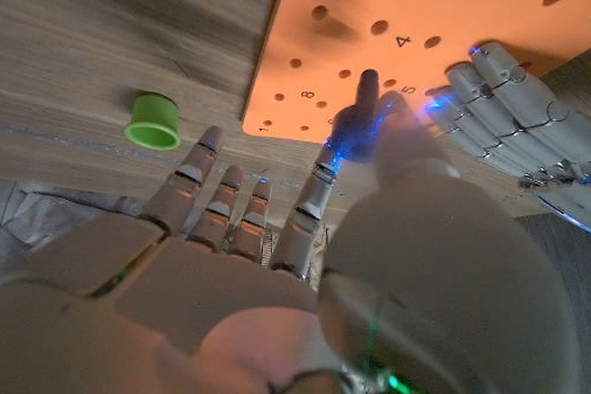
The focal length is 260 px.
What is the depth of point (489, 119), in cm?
19.2
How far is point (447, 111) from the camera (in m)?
0.224
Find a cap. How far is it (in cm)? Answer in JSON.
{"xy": [152, 119], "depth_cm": 23.1}
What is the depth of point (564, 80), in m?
0.212
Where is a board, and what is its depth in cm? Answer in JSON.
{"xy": [491, 32], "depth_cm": 16.6}
